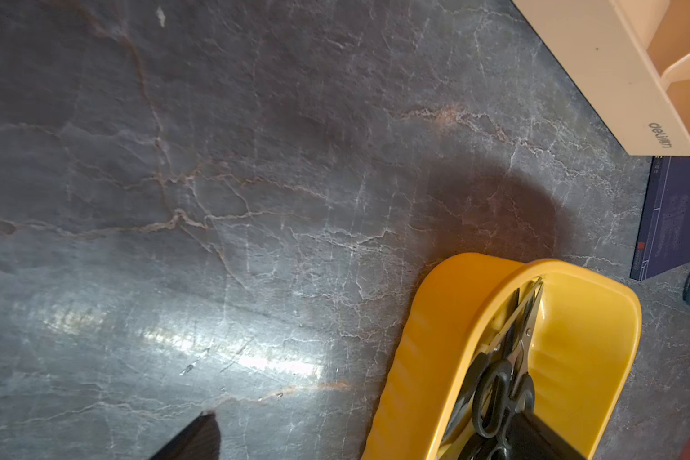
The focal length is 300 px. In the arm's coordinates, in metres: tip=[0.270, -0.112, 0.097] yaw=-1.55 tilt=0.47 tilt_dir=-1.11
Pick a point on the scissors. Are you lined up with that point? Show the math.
Scissors: at (503, 392)
Where the gripper would land: (299, 312)
Gap right in the picture ~ 0.133 m
Gap up in the picture ~ -0.072 m
Picture right, in the arm's axes = (cos(yaw), sin(yaw)) = (cos(-1.55), sin(-1.55)) = (0.021, -1.000)
Picture up, in the arm's axes = (-sin(yaw), cos(yaw)) = (1.000, 0.021)
Move = gap right * picture right + gap up * picture up = 0.133 * (0.021, -1.000) + (-0.072) * (1.000, 0.021) = (-0.069, -0.135) m
Goal = tip + move = (0.270, -0.112) + (-0.069, -0.135) = (0.201, -0.247) m
Distance to move = sqrt((-0.069)**2 + (-0.135)**2) = 0.152 m
Lined up (within 0.02 m)? 0.152 >= 0.02, so no
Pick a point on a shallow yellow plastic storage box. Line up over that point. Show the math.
Shallow yellow plastic storage box: at (587, 328)
Where the gripper would land: (299, 312)
Gap right in the picture ~ 0.206 m
Gap up in the picture ~ -0.037 m
Picture right, in the arm's axes = (cos(yaw), sin(yaw)) = (cos(-1.55), sin(-1.55)) = (0.021, -1.000)
Picture up, in the arm's axes = (-sin(yaw), cos(yaw)) = (1.000, 0.021)
Move = gap right * picture right + gap up * picture up = 0.206 * (0.021, -1.000) + (-0.037) * (1.000, 0.021) = (-0.033, -0.207) m
Goal = tip + move = (0.270, -0.112) + (-0.033, -0.207) = (0.237, -0.319) m
Distance to move = sqrt((-0.033)**2 + (-0.207)**2) = 0.210 m
Already lined up (within 0.02 m)? 0.210 >= 0.02, so no
